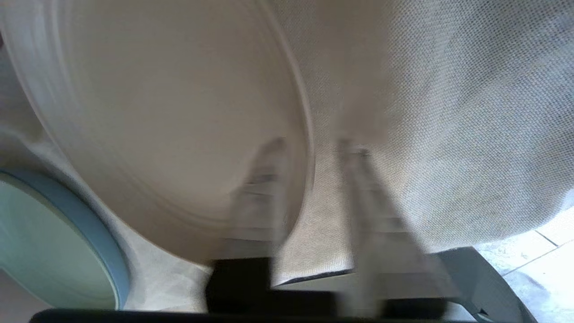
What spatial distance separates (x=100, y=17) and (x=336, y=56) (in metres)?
0.133

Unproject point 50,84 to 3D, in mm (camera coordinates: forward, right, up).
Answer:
(183, -154, 50)

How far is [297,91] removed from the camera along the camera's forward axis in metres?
0.158

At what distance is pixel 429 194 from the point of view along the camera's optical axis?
0.177 m

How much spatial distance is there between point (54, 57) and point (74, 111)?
3.5cm

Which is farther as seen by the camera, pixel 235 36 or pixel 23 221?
pixel 23 221

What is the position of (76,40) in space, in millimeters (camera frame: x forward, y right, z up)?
(171, -128, 73)

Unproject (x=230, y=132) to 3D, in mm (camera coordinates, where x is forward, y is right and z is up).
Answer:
(180, -37, 19)

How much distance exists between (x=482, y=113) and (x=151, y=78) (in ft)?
0.618

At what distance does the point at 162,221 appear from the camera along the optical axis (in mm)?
212

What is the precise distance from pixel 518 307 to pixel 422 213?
49.0 cm

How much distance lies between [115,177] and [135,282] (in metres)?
0.119

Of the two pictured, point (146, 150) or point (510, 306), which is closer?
point (146, 150)

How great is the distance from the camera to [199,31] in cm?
15.4

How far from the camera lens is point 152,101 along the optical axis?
0.597 ft

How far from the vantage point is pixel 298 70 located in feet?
0.500

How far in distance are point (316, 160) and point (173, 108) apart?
96 mm

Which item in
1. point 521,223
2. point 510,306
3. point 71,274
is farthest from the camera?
point 510,306

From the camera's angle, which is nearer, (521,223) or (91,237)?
(521,223)

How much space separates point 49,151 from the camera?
24.3 centimetres

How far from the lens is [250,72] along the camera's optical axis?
160 mm

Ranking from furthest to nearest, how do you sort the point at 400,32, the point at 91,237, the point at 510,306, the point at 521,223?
the point at 510,306, the point at 91,237, the point at 521,223, the point at 400,32

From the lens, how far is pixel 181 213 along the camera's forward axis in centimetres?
21.1
